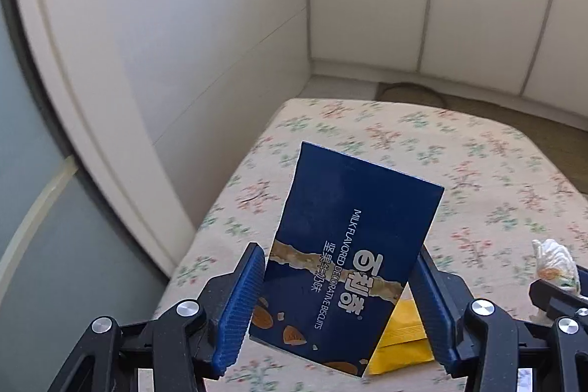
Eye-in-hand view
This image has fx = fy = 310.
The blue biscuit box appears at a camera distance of 4.1 inches.
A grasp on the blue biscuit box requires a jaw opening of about 2.0 inches.
